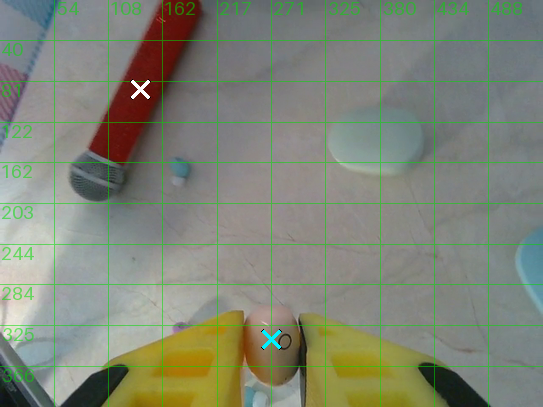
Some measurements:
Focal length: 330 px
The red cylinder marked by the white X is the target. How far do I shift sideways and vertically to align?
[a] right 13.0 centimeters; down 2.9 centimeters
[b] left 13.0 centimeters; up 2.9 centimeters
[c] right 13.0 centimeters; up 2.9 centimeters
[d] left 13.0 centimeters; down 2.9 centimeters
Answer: [b]
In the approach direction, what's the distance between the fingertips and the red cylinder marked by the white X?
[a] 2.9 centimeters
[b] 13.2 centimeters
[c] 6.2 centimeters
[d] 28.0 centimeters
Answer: [d]
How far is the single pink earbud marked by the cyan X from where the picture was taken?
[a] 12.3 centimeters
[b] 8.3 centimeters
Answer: [b]
